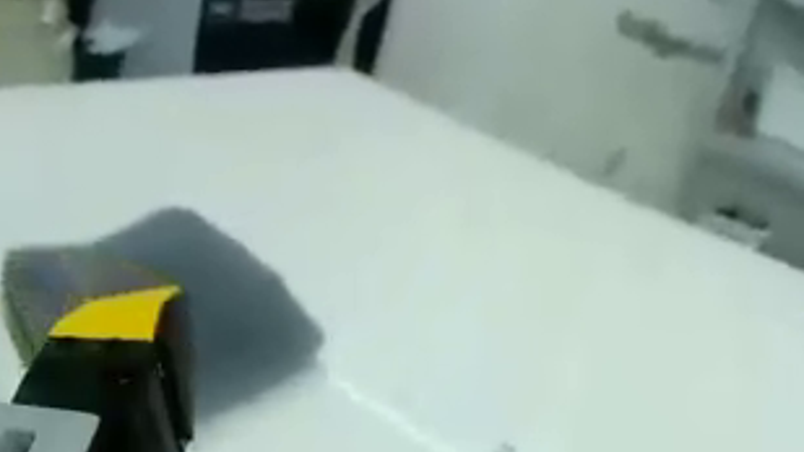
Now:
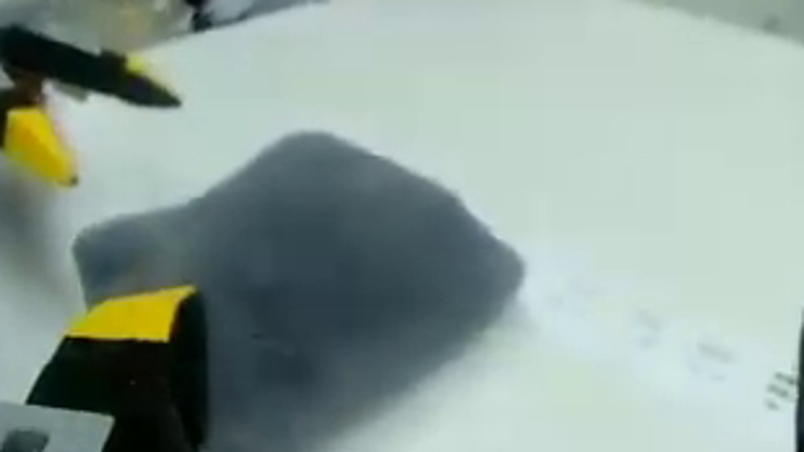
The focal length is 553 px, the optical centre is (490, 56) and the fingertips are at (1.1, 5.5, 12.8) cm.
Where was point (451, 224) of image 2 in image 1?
[275, 298]
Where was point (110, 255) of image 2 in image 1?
[36, 275]
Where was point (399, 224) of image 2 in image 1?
[240, 292]
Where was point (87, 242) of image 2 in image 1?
[14, 260]
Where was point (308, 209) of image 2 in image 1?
[178, 269]
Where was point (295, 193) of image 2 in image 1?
[168, 255]
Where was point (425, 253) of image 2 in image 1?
[254, 315]
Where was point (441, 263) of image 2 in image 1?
[261, 323]
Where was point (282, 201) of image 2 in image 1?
[159, 260]
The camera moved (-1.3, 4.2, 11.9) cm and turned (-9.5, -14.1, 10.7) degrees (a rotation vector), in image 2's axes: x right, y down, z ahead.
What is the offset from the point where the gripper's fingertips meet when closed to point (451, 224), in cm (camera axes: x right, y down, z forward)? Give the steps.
In image 1: (275, 298)
Lens distortion: too large to triangulate
Depth by eye ≈ 24.9 cm
Right of the camera ≈ -1.8 cm
Down from the camera ≈ 7.9 cm
Offset = (right, down, depth) − fingertips = (-1.8, 7.9, 24.9) − (1.1, 5.5, 12.8) = (-2.9, 2.4, 12.1) cm
Between the fingers? no
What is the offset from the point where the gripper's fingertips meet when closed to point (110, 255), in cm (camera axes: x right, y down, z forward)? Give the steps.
In image 1: (36, 275)
Lens distortion: too large to triangulate
Depth by eye ≈ 21.5 cm
Right of the camera ≈ -19.0 cm
Down from the camera ≈ 10.0 cm
Offset = (right, down, depth) − fingertips = (-19.0, 10.0, 21.5) − (1.1, 5.5, 12.8) = (-20.1, 4.5, 8.7) cm
Between the fingers? no
